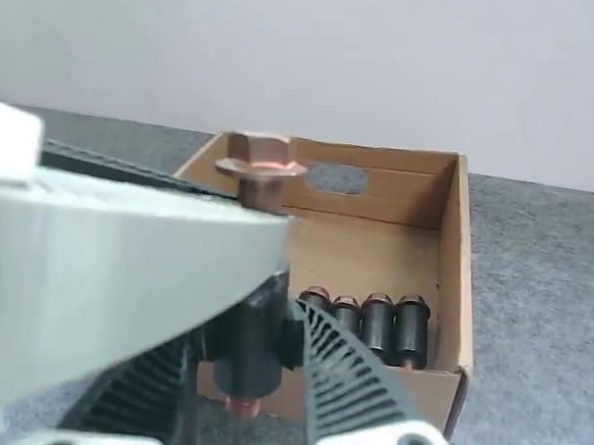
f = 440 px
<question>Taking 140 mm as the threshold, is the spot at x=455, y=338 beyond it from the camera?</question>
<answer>Yes.</answer>
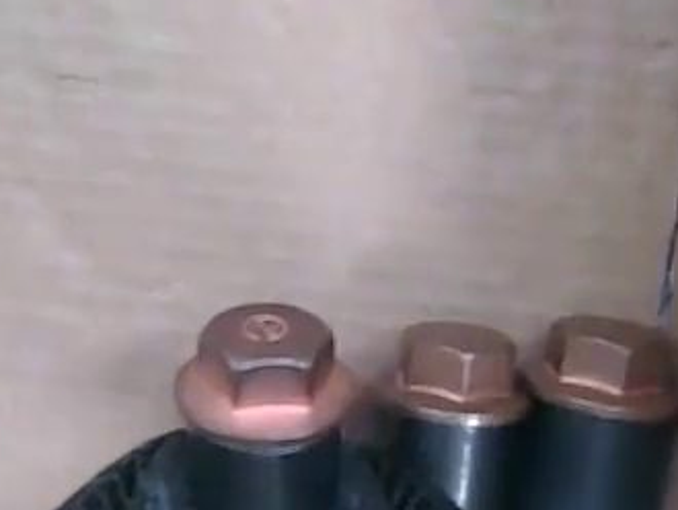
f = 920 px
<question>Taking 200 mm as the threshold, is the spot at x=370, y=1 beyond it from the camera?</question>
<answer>No.</answer>
